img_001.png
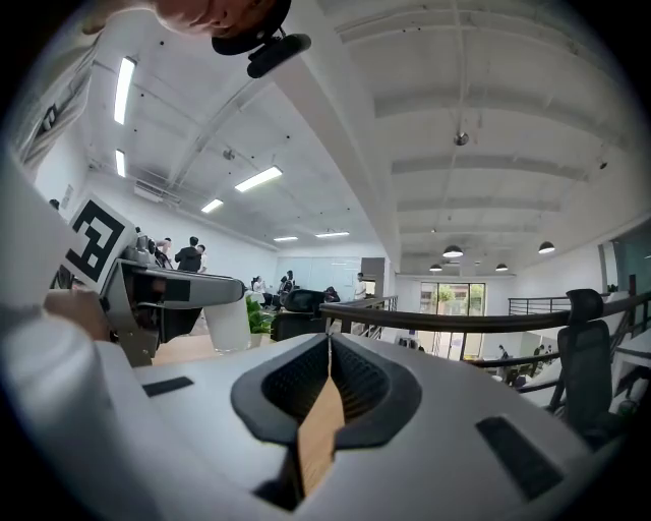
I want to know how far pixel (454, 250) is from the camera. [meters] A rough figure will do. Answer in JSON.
{"answer_m": 3.3}

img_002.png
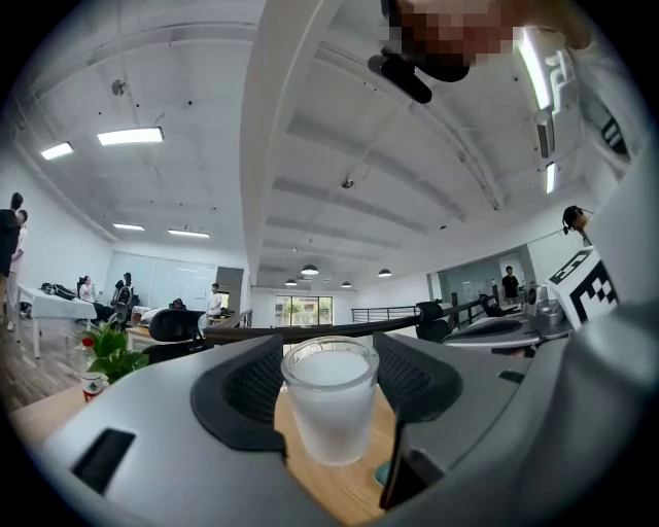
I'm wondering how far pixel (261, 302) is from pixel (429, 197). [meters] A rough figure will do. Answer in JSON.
{"answer_m": 7.5}

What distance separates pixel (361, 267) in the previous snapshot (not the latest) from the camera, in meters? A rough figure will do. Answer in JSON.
{"answer_m": 5.9}

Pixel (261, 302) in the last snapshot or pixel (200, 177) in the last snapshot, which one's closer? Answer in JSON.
{"answer": "pixel (200, 177) in the last snapshot"}

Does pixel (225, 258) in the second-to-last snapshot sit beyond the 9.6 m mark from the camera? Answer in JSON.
{"answer": false}

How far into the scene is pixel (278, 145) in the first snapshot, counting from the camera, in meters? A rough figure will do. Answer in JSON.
{"answer_m": 2.6}

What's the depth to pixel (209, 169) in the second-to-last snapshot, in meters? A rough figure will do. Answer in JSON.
{"answer_m": 3.1}

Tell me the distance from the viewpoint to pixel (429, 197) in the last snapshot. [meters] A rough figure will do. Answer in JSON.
{"answer_m": 3.3}

